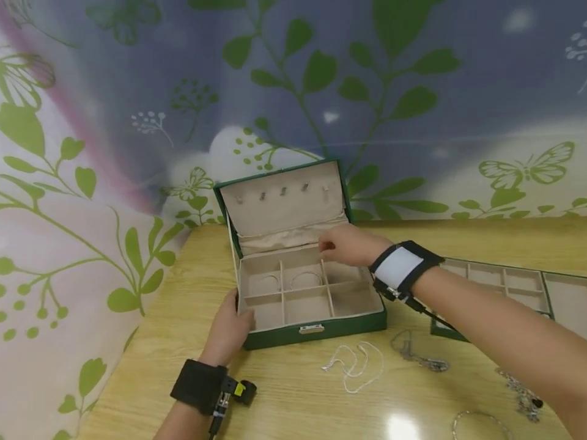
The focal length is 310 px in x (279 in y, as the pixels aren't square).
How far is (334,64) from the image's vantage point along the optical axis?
426 millimetres

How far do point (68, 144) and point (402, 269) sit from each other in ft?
1.757

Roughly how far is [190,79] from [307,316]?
46.6 cm

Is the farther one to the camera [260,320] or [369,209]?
[369,209]

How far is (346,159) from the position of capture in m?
0.554

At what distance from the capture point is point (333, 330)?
0.487 m

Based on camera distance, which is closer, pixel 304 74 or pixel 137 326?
pixel 304 74

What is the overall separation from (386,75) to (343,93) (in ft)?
0.207

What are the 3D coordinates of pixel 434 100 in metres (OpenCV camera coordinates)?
(0.198, -0.187, 0.442)

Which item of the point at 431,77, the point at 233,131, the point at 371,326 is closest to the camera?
the point at 431,77

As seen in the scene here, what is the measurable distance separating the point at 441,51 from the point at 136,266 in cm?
60.4

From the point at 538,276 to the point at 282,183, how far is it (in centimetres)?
44.3

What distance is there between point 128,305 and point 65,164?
0.906 ft

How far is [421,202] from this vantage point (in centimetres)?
59.1

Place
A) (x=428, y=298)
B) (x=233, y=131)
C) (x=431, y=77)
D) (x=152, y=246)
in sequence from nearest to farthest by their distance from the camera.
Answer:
(x=428, y=298), (x=431, y=77), (x=233, y=131), (x=152, y=246)

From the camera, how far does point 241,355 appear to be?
49.5 centimetres

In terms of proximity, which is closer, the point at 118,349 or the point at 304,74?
the point at 304,74

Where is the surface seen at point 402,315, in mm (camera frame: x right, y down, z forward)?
(171, 168, 491)

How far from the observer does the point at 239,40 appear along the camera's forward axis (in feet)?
1.383

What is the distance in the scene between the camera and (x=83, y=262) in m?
0.446

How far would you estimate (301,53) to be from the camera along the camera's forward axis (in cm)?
42.2

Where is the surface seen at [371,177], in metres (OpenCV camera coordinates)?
(0.142, -0.087, 0.572)

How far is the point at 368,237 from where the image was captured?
425 millimetres
